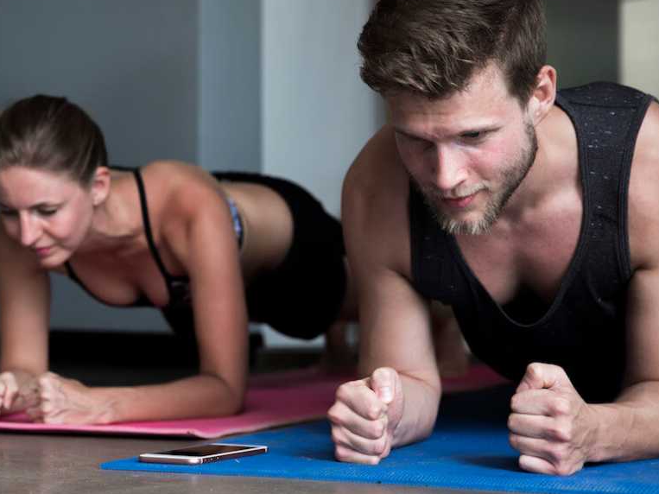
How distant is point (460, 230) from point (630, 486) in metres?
0.43

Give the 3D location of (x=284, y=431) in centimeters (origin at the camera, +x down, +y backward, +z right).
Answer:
(36, -237, -9)

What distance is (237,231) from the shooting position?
114 inches

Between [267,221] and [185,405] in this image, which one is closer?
[185,405]

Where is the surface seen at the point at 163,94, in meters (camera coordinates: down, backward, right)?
(-0.54, -4.33, -0.58)

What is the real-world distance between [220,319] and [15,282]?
0.53 metres

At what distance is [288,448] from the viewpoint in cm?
210

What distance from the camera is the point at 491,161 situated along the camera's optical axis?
5.69ft

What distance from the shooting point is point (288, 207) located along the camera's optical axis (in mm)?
3228

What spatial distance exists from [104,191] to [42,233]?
204 millimetres

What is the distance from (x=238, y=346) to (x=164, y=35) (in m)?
1.99

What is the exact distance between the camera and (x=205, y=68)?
426 cm

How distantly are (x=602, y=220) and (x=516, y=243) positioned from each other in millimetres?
153

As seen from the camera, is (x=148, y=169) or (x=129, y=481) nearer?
(x=129, y=481)

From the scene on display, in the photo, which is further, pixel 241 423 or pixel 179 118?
pixel 179 118

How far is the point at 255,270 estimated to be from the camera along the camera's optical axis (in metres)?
3.13

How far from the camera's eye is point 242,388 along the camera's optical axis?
264 cm

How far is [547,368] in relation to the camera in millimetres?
1689

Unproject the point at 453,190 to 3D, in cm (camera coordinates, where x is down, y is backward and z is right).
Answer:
(-8, -173, 17)

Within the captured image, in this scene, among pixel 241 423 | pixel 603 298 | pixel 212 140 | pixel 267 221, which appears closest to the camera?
pixel 603 298

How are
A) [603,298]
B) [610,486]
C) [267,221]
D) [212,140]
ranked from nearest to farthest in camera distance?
[610,486]
[603,298]
[267,221]
[212,140]

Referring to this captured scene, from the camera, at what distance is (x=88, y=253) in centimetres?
287

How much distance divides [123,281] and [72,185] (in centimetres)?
50
